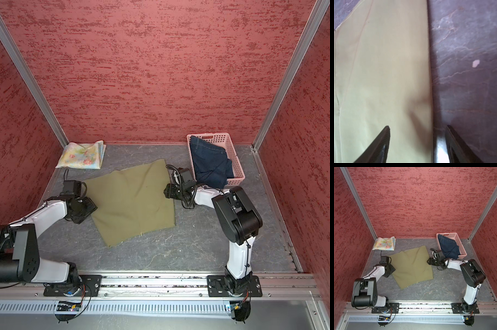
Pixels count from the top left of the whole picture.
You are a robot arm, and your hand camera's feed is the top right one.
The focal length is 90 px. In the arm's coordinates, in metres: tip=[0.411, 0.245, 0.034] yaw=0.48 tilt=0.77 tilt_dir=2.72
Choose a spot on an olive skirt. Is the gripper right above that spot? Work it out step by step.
Olive skirt: at (379, 70)
Where the gripper would land: (423, 125)
Offset right in the picture ≈ -0.061 m
Offset up in the picture ≈ 0.065 m
Picture right, in the arm's axes = (cos(yaw), sin(yaw)) = (cos(0.48), sin(0.48)) = (0.887, 0.462)
Picture up, in the arm's axes = (-sin(yaw), cos(yaw)) = (-0.462, 0.887)
Move = offset right · picture right + offset up · picture up = -0.061 · (0.887, 0.462) + 0.065 · (-0.462, 0.887) = (-0.084, 0.029) m
New position = tip + move = (0.411, 0.245) + (-0.084, 0.029) = (0.327, 0.274) m
Length of the move = √((-0.084)² + 0.029²) = 0.089 m
Lined up (within 0.02 m)? 0.089 ≥ 0.02, so no
